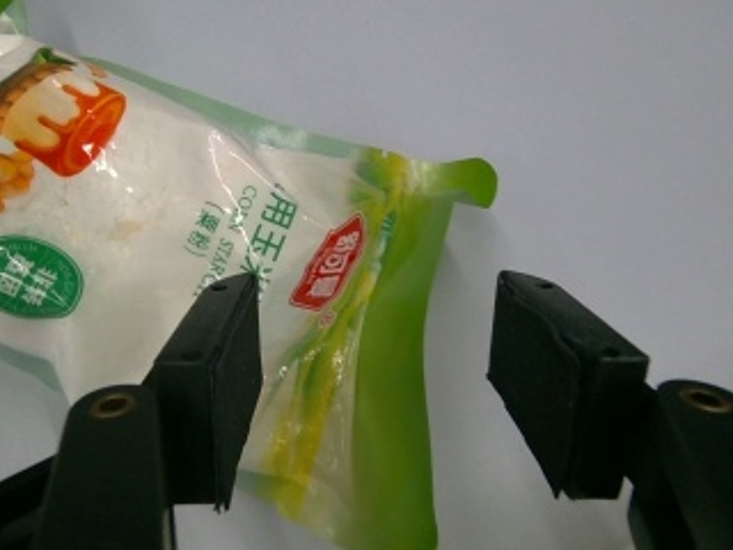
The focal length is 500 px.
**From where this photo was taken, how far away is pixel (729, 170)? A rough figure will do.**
Around 26 cm.

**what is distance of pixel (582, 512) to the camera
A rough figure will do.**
18 cm, roughly.

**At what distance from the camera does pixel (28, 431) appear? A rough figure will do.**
About 16 cm.

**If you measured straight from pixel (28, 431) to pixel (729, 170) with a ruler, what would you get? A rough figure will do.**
My estimate is 33 cm.

